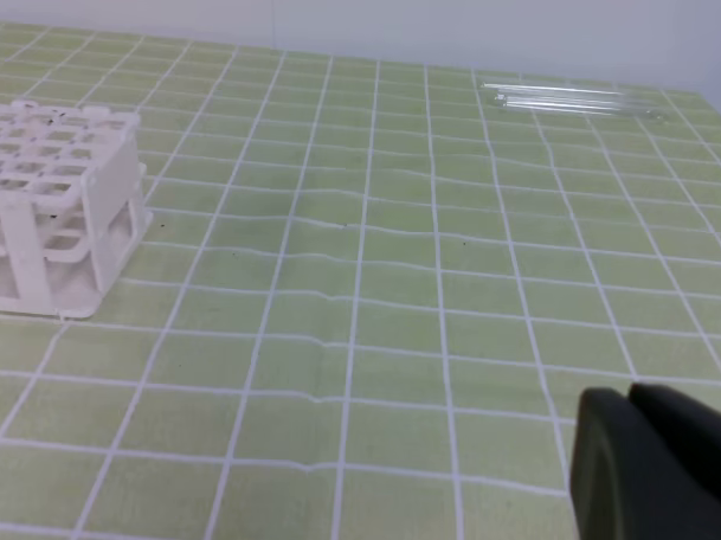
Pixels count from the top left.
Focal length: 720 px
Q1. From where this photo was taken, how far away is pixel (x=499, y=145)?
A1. 0.589 metres

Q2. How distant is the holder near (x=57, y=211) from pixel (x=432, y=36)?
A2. 0.520 metres

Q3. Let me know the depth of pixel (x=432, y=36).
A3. 0.744 metres

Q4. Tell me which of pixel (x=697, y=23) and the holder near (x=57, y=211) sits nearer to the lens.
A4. The holder near (x=57, y=211)

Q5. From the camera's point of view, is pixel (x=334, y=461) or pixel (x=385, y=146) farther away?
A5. Pixel (x=385, y=146)

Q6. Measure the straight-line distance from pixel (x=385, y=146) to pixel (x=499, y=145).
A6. 0.095 metres

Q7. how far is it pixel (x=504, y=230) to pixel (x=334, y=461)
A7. 0.233 metres

